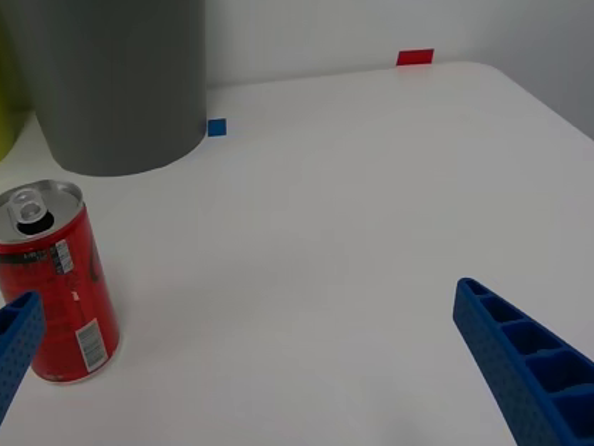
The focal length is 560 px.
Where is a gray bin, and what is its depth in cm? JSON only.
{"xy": [106, 19], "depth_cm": 42.8}
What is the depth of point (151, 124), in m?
0.489
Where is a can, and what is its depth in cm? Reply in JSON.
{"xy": [49, 238], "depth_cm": 26.4}
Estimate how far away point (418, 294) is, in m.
0.349
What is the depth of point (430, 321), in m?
0.328
